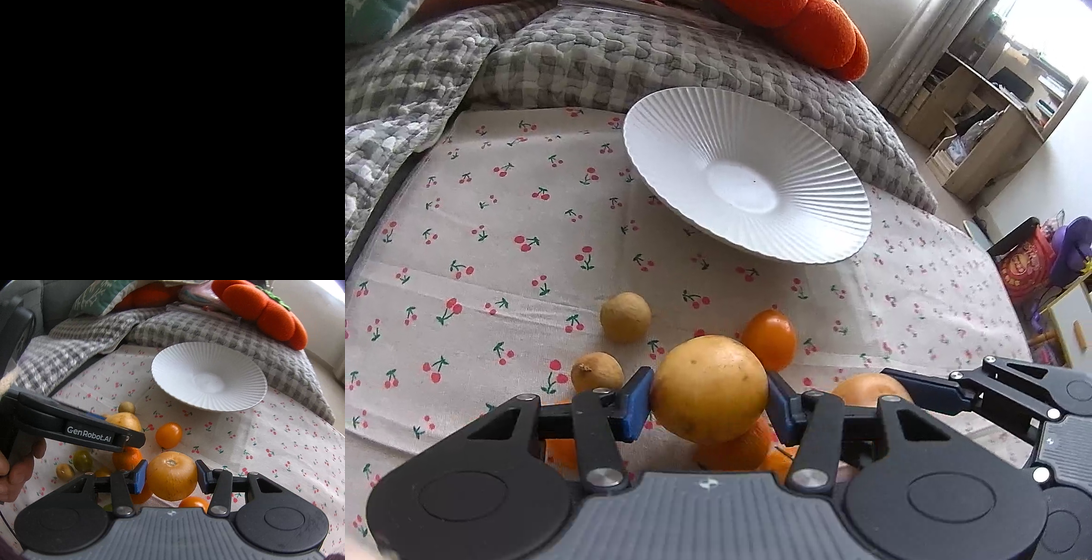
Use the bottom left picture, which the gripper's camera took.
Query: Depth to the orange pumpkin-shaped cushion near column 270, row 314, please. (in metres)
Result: Approx. 0.283 m
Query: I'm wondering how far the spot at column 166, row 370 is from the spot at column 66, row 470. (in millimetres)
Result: Approx. 234 mm
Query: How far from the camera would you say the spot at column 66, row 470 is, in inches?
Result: Approx. 6.9 in
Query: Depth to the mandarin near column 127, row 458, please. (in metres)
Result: Approx. 0.182 m
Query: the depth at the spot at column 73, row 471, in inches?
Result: Approx. 7.3 in
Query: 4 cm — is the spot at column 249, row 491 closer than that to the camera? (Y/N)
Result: N
